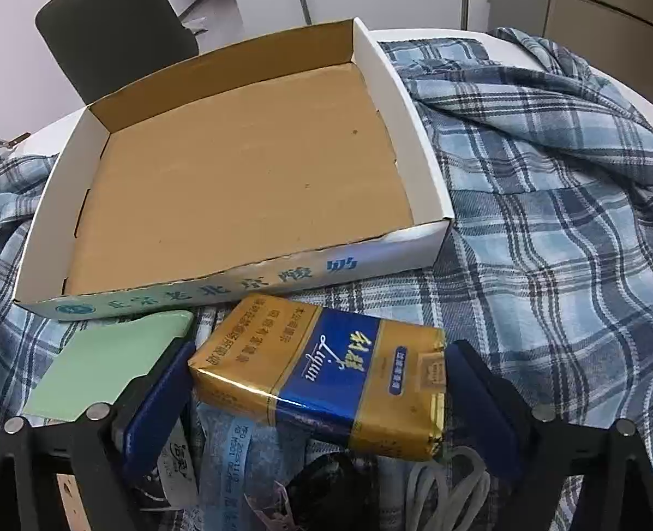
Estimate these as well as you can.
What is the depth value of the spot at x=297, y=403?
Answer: Around 9.7 cm.
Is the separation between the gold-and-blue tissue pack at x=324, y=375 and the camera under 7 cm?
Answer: No.
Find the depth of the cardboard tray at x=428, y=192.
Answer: Around 13.4 cm.
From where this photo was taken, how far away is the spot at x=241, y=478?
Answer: Around 9.5 cm.
